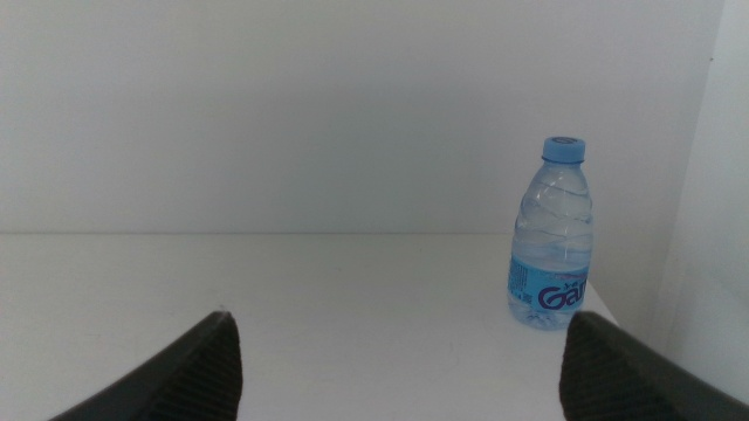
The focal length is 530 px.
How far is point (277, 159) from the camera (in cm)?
62.9
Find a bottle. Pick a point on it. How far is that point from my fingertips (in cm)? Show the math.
Where the fingertips would meet: at (404, 350), depth: about 11.9 cm
Bottle: at (552, 239), depth: about 43.8 cm
Forward = object depth - fingertip depth = 43.8 - 11.9 = 31.9 cm
Right of the fingertips: about 14.1 cm
Down from the fingertips: about -0.7 cm
Straight-line distance = sqrt(forward^2 + right^2 + down^2) = sqrt(31.9^2 + 14.1^2 + (-0.7)^2) = 34.9 cm
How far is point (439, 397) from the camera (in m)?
0.386
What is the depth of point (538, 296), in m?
0.452
